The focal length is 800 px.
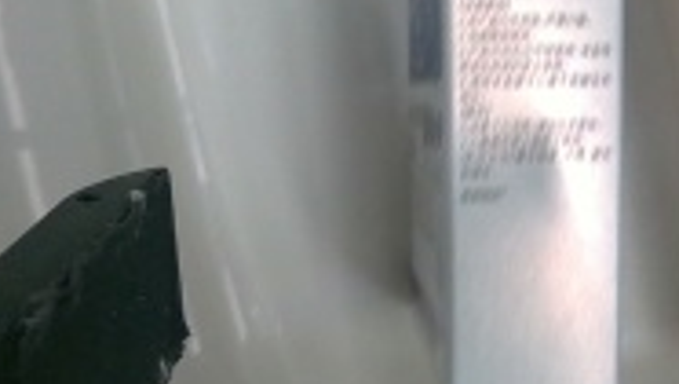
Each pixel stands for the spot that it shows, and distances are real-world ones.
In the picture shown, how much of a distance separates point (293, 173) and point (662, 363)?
133mm

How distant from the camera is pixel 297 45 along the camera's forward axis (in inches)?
9.50

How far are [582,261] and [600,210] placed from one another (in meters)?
0.011

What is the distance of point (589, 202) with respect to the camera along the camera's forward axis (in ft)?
0.502

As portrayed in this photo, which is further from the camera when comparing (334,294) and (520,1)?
(334,294)

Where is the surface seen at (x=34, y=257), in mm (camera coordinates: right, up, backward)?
(-29, -6, -80)

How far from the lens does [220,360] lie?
253mm

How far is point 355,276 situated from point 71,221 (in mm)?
167

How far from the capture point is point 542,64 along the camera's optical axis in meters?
0.150

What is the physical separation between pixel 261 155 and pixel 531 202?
11.1cm

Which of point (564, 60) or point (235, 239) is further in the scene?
point (235, 239)

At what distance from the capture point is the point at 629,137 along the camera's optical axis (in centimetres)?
24.2

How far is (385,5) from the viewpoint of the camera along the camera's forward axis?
239 mm

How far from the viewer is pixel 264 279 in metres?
0.250

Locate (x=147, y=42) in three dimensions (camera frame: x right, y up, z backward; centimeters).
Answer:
(-5.6, 4.5, -24.2)

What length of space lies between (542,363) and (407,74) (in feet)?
0.366

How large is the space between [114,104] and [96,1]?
0.099 ft

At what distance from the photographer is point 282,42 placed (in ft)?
0.791

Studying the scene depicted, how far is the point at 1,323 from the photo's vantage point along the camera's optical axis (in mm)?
69

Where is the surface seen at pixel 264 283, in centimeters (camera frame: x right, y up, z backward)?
(-2.2, -2.8, -25.0)

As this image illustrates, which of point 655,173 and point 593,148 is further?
point 655,173
